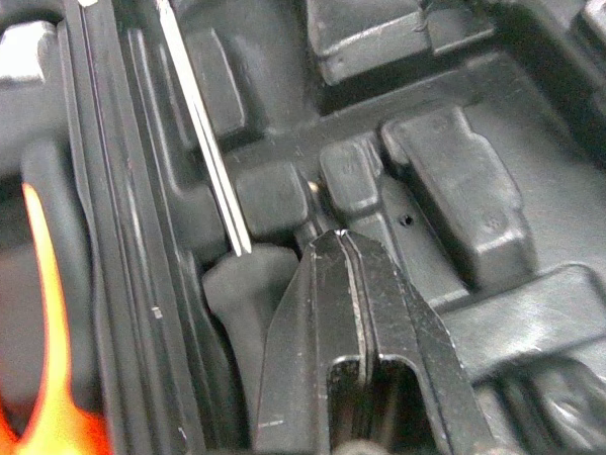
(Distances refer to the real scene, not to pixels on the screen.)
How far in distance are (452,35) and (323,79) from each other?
0.043 m

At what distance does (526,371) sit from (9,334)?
130 mm

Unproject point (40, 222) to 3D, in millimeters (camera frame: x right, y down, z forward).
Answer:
(-68, -1, 105)

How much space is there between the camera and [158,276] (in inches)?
3.83

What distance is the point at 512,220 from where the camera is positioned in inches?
3.67

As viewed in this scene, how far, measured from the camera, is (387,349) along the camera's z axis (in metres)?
0.068

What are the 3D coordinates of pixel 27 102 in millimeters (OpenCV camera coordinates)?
(-87, -40, 126)

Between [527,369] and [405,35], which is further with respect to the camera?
[405,35]

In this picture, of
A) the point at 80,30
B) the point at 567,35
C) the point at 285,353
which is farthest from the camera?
the point at 80,30

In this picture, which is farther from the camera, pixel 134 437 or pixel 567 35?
pixel 567 35

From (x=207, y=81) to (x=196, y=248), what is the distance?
0.060 meters

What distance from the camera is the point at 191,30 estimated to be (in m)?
0.144

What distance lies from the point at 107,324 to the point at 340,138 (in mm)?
83

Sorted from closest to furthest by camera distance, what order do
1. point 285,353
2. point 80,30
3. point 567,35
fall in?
point 285,353 < point 567,35 < point 80,30

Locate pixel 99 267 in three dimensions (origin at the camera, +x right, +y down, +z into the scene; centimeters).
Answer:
(-5.0, 1.0, 9.8)

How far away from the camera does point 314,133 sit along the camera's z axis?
127 mm

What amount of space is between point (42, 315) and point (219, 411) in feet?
0.186

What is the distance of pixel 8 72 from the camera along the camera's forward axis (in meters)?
0.135

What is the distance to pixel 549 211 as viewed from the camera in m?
0.109

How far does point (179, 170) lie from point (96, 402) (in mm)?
62

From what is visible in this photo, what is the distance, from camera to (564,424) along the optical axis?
8.2cm

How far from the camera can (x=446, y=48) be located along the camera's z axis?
0.123 meters

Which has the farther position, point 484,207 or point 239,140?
point 239,140
